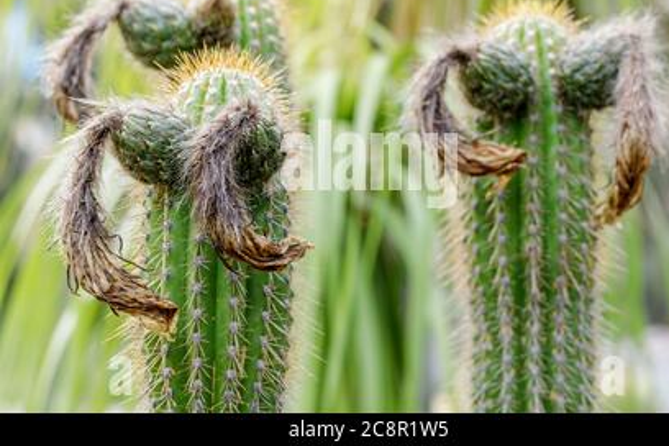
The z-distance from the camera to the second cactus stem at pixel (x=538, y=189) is 34.4 in.
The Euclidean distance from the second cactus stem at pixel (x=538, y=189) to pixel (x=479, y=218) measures 1.4 in.
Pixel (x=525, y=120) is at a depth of 34.4 in.
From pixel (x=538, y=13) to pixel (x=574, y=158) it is 3.2 in.
